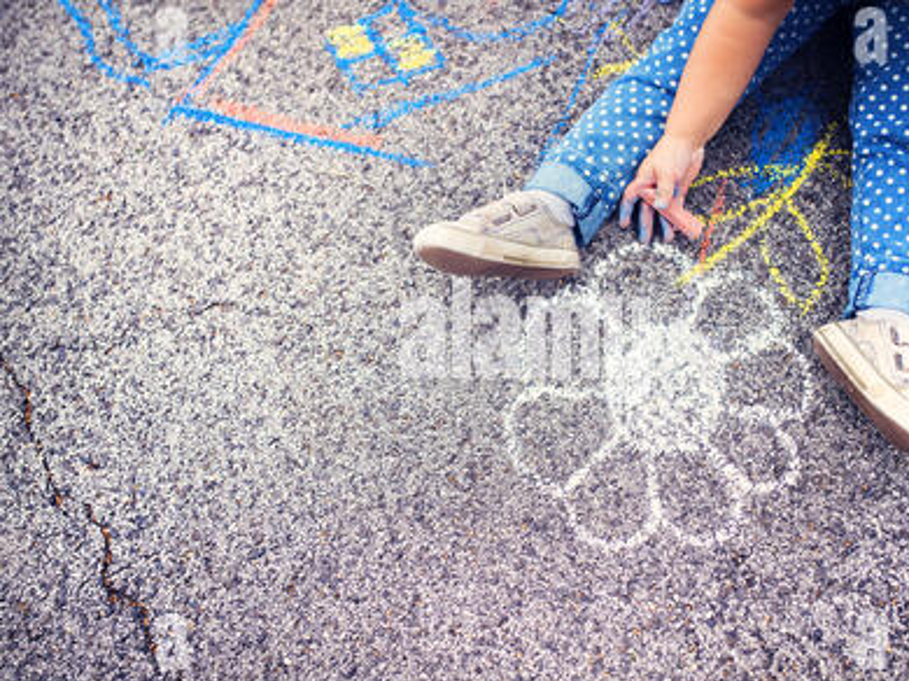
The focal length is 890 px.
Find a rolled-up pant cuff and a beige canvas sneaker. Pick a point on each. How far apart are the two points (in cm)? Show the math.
Rolled-up pant cuff: at (896, 297), depth ≈ 83.0 cm
Beige canvas sneaker: at (502, 241), depth ≈ 85.5 cm
Offset across the image ≈ 37.4 cm
Depth offset = 85.5 - 83.0 = 2.5 cm
Distance = √(offset across the image² + depth offset²) = √(37.4² + 2.5²) = 37.5 cm
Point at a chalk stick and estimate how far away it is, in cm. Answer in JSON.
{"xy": [677, 215], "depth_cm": 91.8}
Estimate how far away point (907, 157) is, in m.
0.856
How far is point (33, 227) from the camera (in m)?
0.989
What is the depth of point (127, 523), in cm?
87.3
